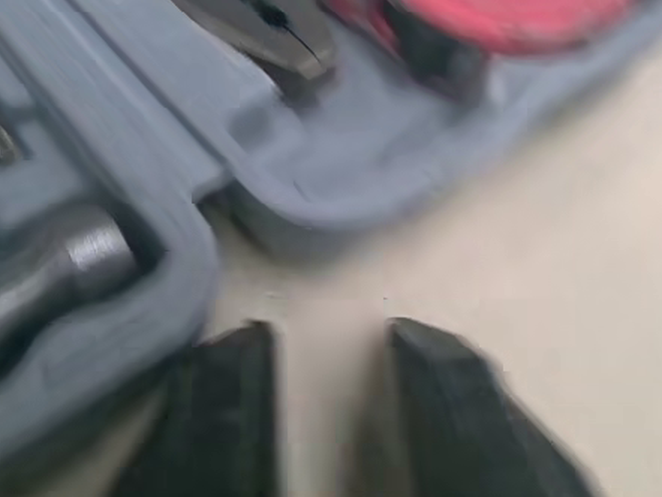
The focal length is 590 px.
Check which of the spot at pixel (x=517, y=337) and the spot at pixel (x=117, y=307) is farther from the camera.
spot at pixel (x=517, y=337)
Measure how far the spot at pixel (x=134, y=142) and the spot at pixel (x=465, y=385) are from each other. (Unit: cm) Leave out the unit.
6.4
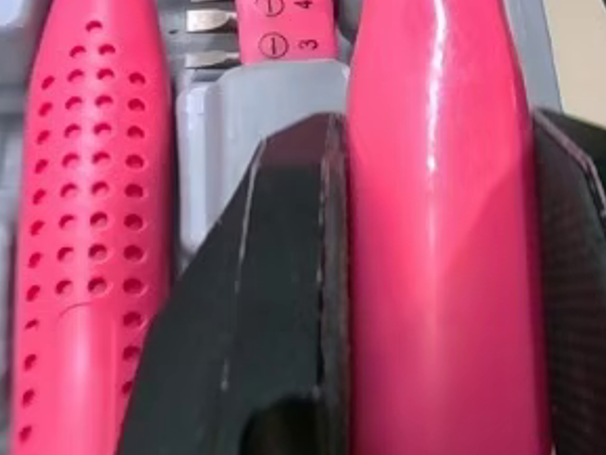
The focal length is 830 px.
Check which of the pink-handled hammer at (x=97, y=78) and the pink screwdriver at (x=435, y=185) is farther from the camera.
pink-handled hammer
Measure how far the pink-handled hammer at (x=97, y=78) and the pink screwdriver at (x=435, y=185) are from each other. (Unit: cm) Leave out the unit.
5.1
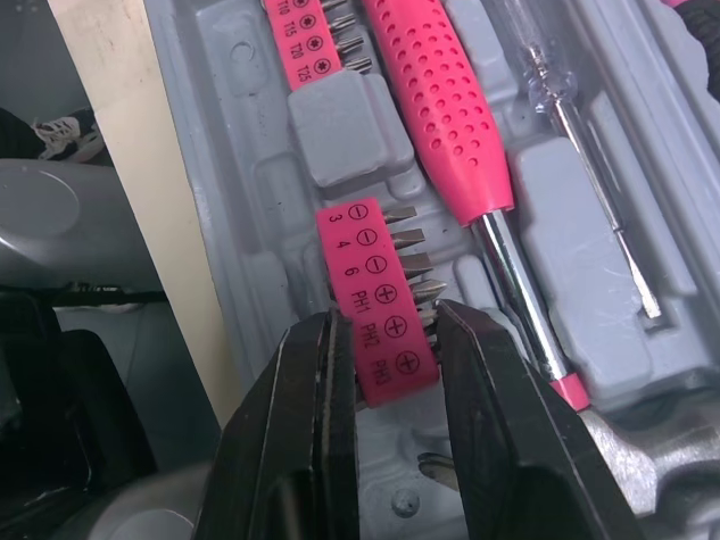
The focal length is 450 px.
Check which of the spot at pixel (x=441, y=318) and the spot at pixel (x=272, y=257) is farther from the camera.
spot at pixel (x=272, y=257)
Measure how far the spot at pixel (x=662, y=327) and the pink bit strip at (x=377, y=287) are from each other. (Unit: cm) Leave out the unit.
7.2
